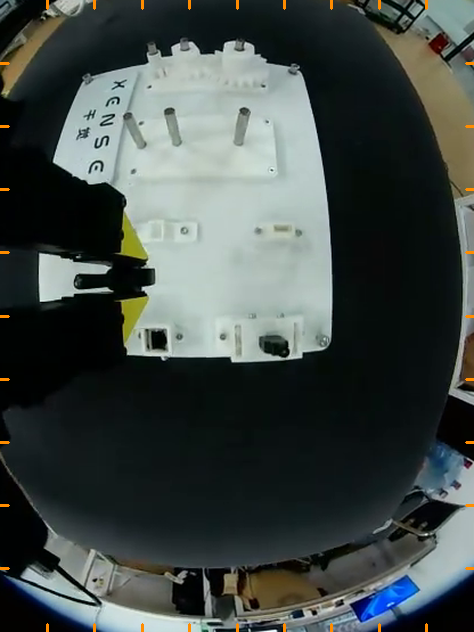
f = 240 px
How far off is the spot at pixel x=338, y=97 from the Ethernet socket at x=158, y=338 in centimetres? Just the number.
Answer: 31
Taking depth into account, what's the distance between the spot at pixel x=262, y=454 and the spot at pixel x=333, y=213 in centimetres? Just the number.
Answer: 23
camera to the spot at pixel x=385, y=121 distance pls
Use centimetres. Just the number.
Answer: 17
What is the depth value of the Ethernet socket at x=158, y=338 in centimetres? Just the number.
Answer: 16
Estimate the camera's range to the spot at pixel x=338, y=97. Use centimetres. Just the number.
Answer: 17
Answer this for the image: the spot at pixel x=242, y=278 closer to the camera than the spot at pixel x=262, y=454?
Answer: Yes.
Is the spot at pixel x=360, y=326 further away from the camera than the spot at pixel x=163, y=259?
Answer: Yes.
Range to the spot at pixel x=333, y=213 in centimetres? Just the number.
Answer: 18
